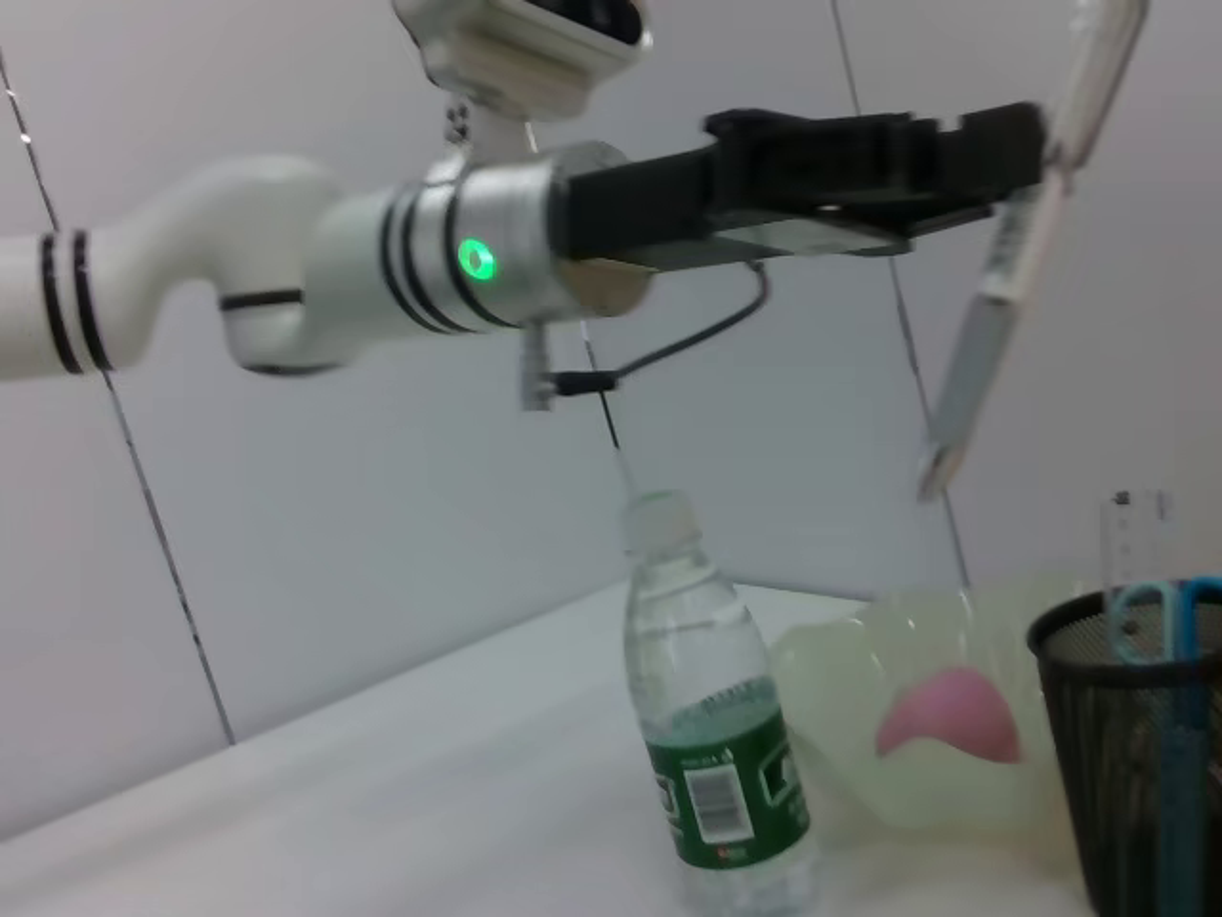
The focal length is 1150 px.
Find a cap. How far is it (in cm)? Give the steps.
Location: (659, 520)
Edge pixels: (625, 531), (693, 511)
Apparent size = sqrt((693 - 625)^2 + (531 - 511)^2) = 71 px
Real size: about 2.9 cm
Distance from the camera = focal length * real size / apparent size = 1150 * 2.9 / 71 = 47.0 cm
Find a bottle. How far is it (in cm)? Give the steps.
Location: (701, 686)
Edge pixels: (640, 725), (776, 691)
Apparent size = sqrt((776 - 640)^2 + (725 - 691)^2) = 140 px
Real size: about 5.7 cm
Distance from the camera = focal length * real size / apparent size = 1150 * 5.7 / 140 = 46.8 cm
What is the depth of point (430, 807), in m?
0.693
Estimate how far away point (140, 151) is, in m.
0.895
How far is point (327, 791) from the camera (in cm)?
76.4
